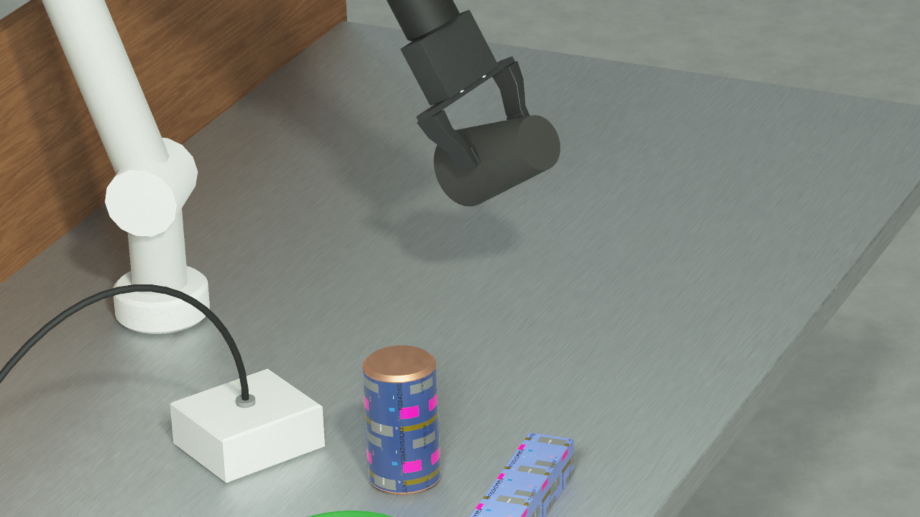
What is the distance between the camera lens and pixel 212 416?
9.605 ft

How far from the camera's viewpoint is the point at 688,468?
2902 mm

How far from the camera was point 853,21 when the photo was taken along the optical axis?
6.296 meters

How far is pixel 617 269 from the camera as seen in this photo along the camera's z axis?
128.77 inches

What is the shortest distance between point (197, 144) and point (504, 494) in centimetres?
92.1

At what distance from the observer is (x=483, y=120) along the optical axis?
362.3 centimetres

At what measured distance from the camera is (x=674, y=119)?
360.6 centimetres

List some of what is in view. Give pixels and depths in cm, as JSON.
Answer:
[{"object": "cup", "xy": [498, 159], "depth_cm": 302.7}]

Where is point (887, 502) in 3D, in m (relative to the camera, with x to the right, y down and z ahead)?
(0.620, 0.354, 4.639)

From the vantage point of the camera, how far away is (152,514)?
112.74 inches

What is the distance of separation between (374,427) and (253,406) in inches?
5.65

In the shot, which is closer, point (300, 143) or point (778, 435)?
point (300, 143)

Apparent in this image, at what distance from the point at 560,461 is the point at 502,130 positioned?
0.352 metres

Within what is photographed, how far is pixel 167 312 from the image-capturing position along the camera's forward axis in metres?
3.166

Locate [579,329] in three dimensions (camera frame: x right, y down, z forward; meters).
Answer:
(0.118, 0.070, 3.155)

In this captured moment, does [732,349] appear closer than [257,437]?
No

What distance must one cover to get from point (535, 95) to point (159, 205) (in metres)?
0.693
